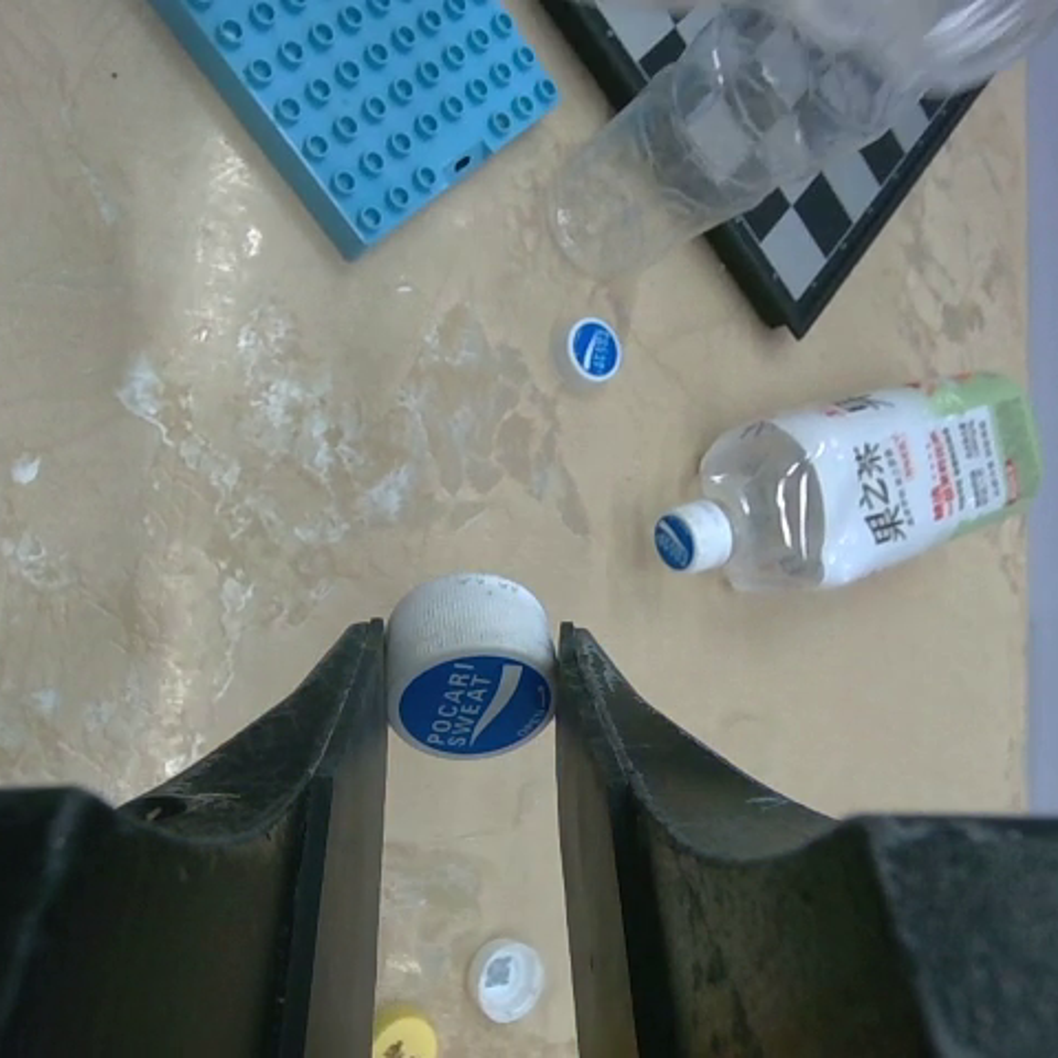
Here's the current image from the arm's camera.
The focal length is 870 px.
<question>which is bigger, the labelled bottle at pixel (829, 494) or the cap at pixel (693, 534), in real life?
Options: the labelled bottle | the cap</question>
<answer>the labelled bottle</answer>
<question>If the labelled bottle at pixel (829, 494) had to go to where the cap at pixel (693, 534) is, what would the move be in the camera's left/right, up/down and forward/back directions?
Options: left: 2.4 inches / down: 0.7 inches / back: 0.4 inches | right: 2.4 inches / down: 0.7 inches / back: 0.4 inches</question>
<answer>left: 2.4 inches / down: 0.7 inches / back: 0.4 inches</answer>
